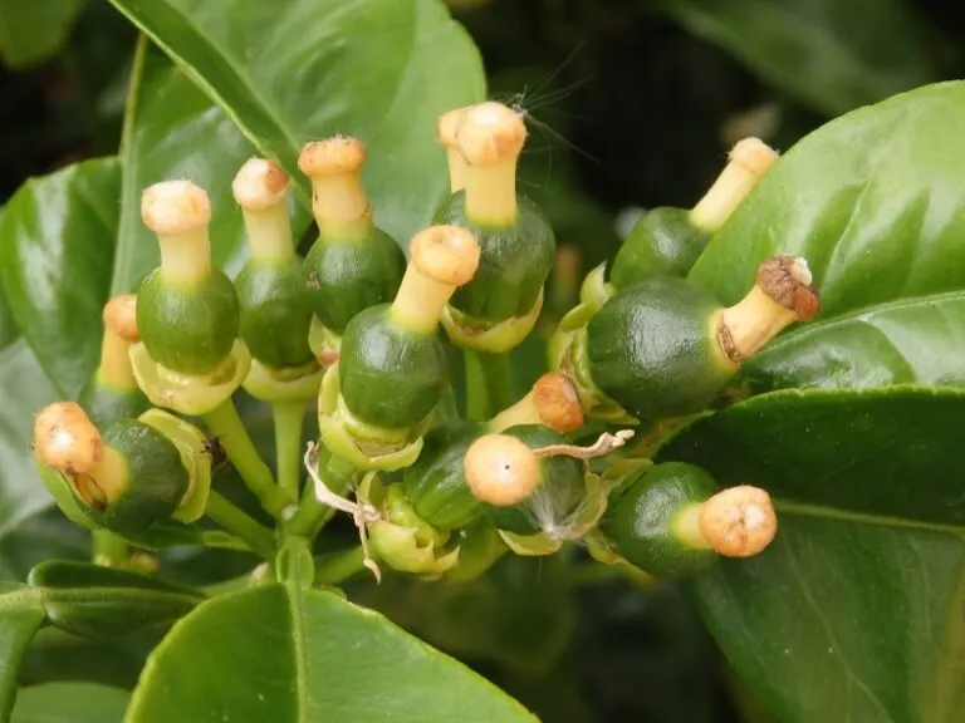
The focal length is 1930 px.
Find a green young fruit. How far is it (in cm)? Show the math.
Position in the image: (495, 232)
Endpoints: (488, 102), (503, 350)
Apparent span = sqrt((503 - 488)**2 + (350 - 102)**2) = 248 px
True span ~ 1.8 cm
Distance from the camera = focal length * true span / apparent span = 1930 * 1.8 / 248 = 14.0 cm
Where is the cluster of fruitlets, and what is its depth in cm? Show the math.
Position in the image: (405, 372)
Endpoints: (40, 416), (813, 315)
Apparent span = sqrt((813 - 40)**2 + (416 - 315)**2) = 780 px
True span ~ 5.6 cm
Distance from the camera = focal length * true span / apparent span = 1930 * 5.6 / 780 = 13.9 cm
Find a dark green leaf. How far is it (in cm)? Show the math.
Position in the image: (304, 668)
Endpoints: (153, 657), (530, 717)
Apparent span = sqrt((530 - 153)**2 + (717 - 657)**2) = 382 px
True span ~ 2.6 cm
Distance from the camera = focal length * true span / apparent span = 1930 * 2.6 / 382 = 13.1 cm
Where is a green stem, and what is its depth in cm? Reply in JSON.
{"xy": [246, 457], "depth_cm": 15.1}
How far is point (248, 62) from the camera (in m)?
0.171
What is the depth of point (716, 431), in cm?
14.4
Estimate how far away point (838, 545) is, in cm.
15.1
